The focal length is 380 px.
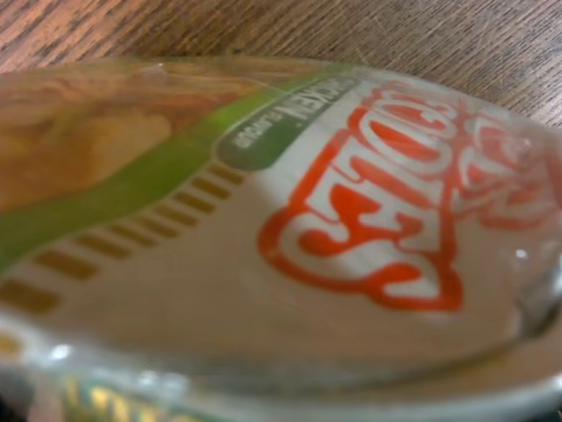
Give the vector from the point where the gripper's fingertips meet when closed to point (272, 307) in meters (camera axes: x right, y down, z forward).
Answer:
(-0.008, -0.018, -0.030)

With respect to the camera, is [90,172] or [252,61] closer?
[90,172]

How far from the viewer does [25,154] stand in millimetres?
76

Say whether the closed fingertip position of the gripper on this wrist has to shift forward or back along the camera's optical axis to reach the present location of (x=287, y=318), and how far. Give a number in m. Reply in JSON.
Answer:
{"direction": "back", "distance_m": 0.031}

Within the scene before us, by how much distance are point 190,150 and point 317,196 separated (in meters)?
0.028

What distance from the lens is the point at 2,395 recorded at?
0.066 metres

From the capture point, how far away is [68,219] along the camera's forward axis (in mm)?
68

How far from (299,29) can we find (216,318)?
0.077 meters

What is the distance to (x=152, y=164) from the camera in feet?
0.254

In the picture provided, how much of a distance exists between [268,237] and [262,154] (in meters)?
0.019

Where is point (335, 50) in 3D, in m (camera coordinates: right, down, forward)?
(0.015, -0.044, 0.103)

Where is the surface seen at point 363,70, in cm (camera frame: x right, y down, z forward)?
(2.3, -4.0, 10.6)

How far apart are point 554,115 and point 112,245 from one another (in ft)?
0.461

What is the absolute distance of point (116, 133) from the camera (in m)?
0.081

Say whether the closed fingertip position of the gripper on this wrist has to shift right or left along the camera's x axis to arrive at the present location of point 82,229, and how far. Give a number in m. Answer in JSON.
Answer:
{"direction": "left", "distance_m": 0.041}

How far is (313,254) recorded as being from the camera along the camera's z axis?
7.3 cm

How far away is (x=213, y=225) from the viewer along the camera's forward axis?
0.072 m

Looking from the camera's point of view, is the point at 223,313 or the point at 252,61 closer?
the point at 223,313

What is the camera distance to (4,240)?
6.4 cm

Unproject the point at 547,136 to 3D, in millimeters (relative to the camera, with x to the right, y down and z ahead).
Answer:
(93, -26, 125)

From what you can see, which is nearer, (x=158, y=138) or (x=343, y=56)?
(x=158, y=138)

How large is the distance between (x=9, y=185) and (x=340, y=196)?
0.202 feet

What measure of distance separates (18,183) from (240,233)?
0.134 feet

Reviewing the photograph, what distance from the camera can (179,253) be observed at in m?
0.068

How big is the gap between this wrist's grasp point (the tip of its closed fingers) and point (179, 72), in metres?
0.075
